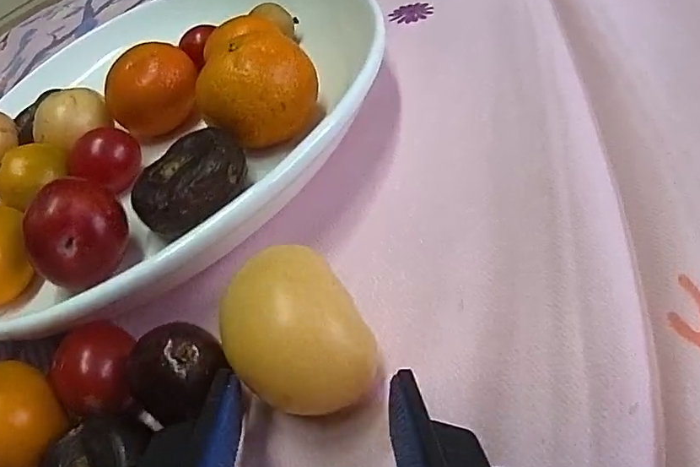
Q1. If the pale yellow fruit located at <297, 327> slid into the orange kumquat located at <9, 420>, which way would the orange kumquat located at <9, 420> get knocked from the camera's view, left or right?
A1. left

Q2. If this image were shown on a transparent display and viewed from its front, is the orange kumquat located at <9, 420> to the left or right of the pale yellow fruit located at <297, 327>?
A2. left

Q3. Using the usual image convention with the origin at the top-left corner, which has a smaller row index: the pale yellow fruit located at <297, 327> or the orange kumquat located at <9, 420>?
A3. the pale yellow fruit

